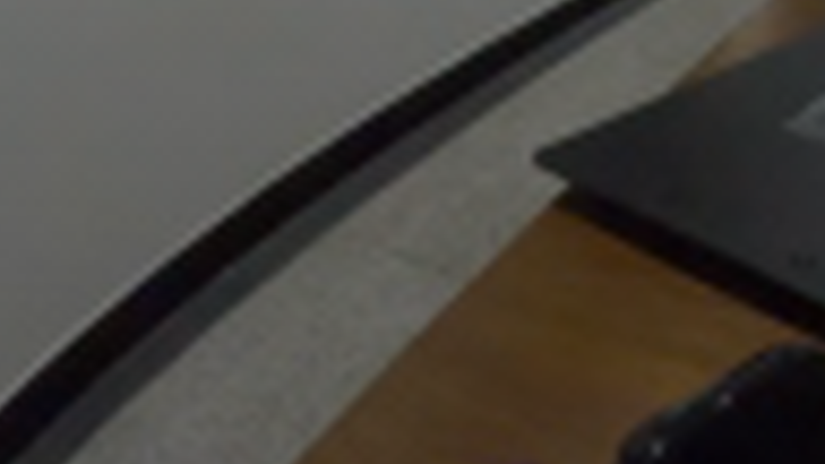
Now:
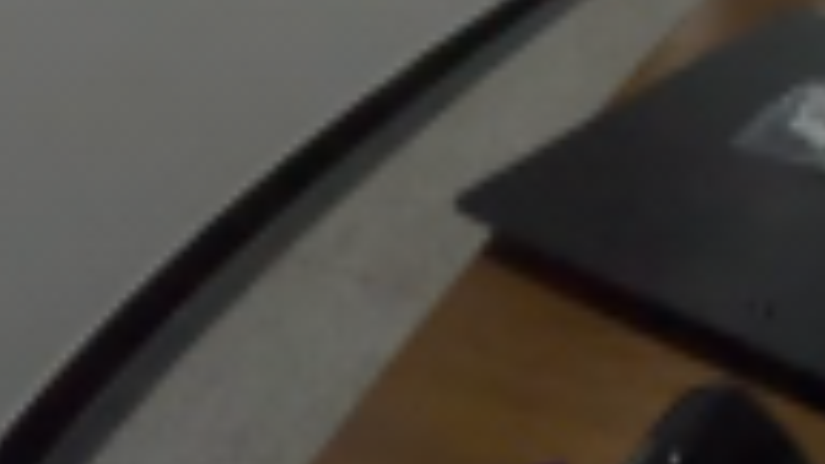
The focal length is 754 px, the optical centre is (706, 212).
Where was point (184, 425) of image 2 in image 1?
[220, 382]
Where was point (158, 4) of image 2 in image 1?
out of view
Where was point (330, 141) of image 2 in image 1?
[388, 122]
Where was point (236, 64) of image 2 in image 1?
[301, 38]
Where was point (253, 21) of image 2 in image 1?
out of view
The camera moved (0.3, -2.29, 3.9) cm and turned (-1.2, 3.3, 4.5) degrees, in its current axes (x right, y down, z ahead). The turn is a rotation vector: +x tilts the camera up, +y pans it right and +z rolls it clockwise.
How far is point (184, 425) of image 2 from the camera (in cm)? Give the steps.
Match in image 1: (220, 382)
Lens distortion: too large to triangulate
Depth by eye ≈ 118.4 cm
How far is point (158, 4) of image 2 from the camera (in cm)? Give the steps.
Match in image 1: out of view, so can't triangulate
Depth by eye ≈ 121.1 cm
